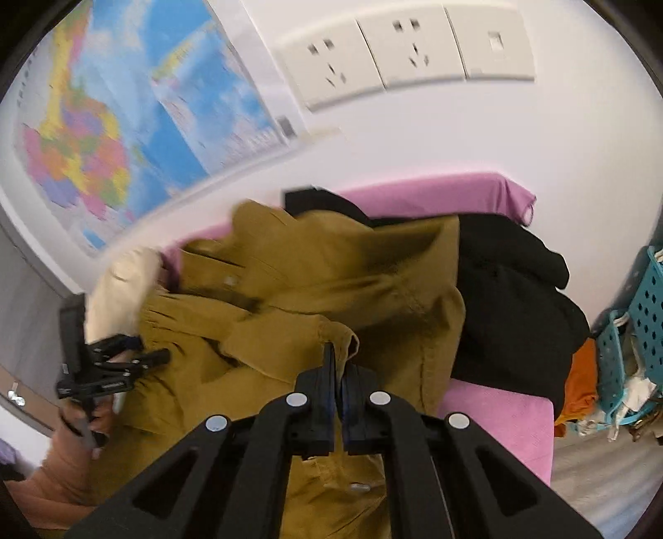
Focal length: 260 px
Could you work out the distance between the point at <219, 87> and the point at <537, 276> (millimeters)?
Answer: 401 mm
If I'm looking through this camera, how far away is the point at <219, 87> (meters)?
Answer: 0.216 m
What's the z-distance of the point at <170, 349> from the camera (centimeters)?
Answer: 28.3 cm
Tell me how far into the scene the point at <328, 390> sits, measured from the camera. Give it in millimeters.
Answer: 84 mm
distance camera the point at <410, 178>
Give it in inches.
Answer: 11.1 in
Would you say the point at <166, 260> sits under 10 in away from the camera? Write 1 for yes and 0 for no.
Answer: 0
